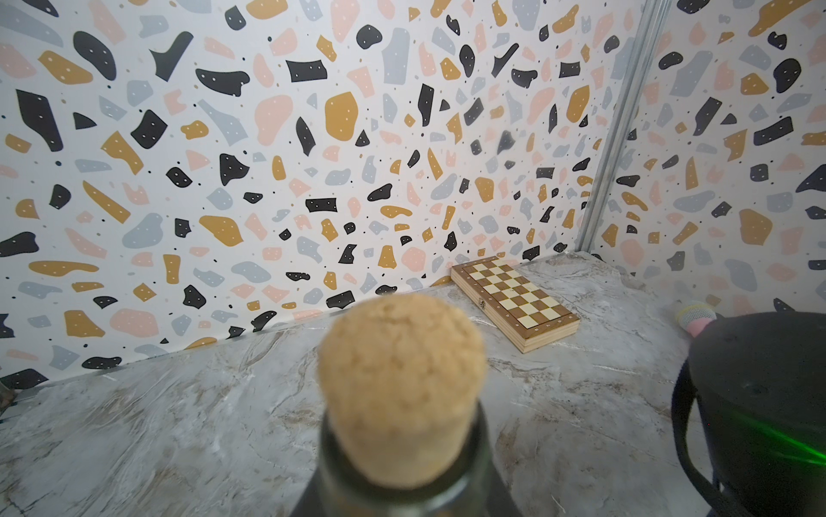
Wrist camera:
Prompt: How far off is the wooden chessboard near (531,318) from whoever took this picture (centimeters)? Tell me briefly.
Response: The depth of the wooden chessboard near (531,318) is 51.1 cm.

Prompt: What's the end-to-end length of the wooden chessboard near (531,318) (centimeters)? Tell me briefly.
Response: Judging from the image, the wooden chessboard near (531,318) is about 24.3 cm long.

